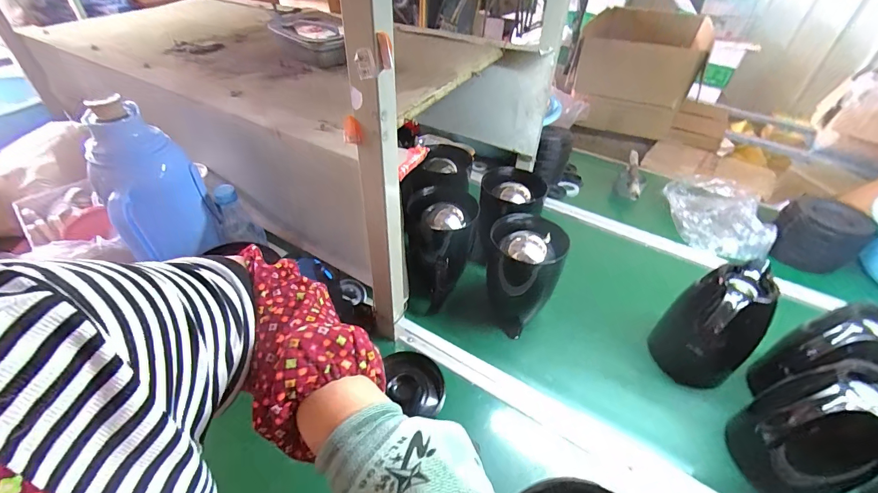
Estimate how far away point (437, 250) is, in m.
0.677
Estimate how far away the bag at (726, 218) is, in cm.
96.7
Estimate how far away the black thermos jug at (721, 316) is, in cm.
61.9
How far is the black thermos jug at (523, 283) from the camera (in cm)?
70.2
